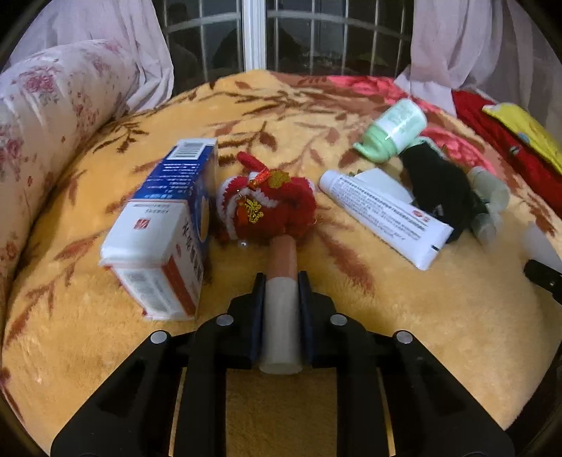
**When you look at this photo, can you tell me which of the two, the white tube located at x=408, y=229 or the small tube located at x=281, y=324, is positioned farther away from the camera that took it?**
white tube

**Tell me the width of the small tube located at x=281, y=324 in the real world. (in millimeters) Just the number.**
15

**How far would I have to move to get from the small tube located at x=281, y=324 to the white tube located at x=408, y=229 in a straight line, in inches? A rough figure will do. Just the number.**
4

